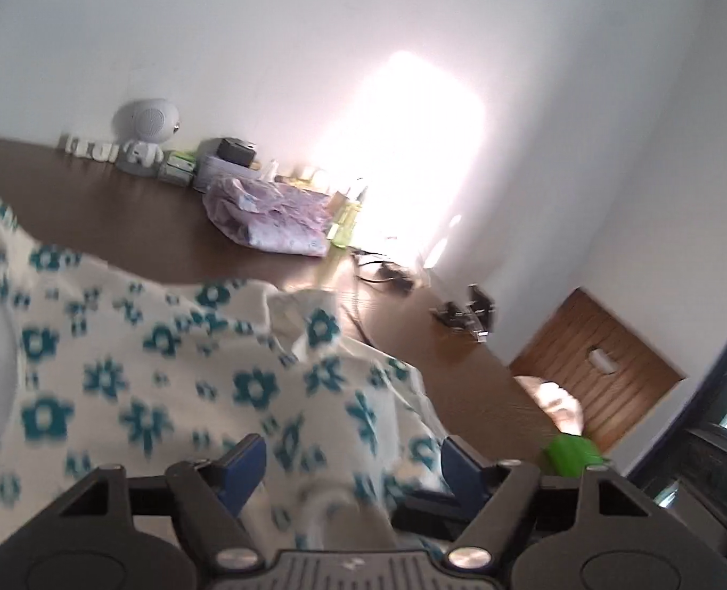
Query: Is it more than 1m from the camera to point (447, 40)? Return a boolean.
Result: False
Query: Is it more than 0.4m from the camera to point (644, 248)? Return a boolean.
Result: True
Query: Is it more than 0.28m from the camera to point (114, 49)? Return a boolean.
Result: True
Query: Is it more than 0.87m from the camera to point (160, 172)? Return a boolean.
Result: False
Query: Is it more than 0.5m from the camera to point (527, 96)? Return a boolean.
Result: True
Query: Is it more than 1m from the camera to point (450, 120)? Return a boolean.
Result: False
